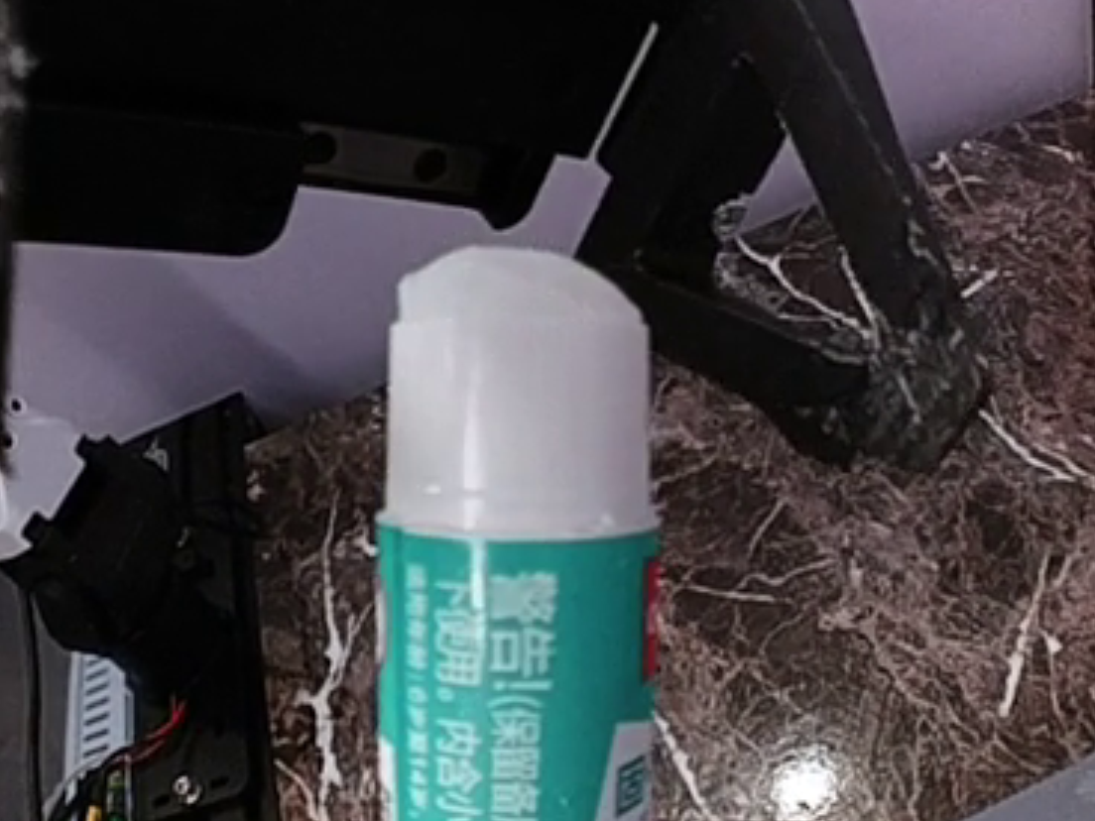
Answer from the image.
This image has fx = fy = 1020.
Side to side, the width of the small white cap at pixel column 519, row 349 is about 2.0 centimetres.
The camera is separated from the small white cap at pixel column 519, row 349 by 7.4 centimetres.
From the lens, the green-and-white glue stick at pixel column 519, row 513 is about 7.3 centimetres away.
